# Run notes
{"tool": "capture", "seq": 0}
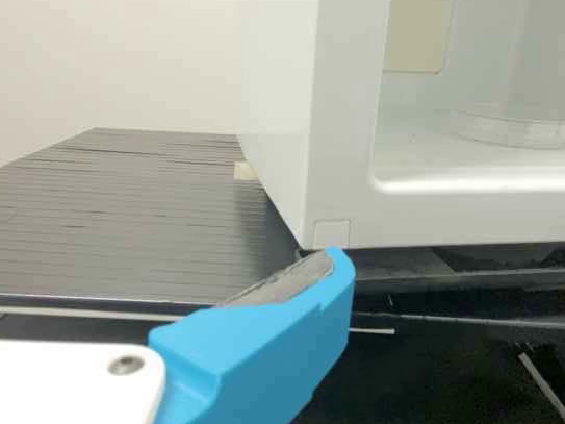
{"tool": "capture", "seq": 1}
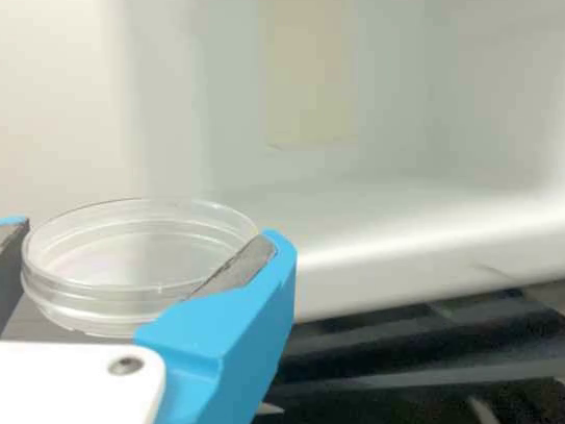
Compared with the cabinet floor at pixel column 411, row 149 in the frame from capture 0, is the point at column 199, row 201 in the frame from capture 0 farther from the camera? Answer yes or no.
Yes

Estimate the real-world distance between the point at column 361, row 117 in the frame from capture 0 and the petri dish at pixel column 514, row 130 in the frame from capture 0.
178 millimeters

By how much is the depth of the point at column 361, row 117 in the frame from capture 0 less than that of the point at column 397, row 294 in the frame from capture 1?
56 millimeters

